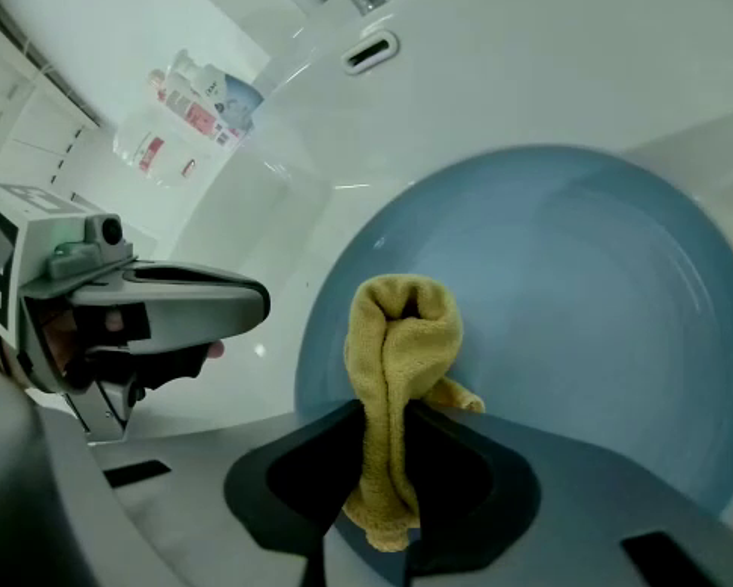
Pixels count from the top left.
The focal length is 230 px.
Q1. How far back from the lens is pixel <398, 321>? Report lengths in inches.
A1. Approx. 4.0 in.

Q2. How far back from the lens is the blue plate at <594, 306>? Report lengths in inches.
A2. Approx. 3.3 in.

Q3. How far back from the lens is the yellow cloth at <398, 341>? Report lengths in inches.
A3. Approx. 4.0 in.

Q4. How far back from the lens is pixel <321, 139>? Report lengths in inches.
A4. Approx. 8.7 in.

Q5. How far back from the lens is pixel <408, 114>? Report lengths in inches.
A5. Approx. 5.5 in.

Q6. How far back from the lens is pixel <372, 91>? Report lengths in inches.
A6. Approx. 5.5 in.

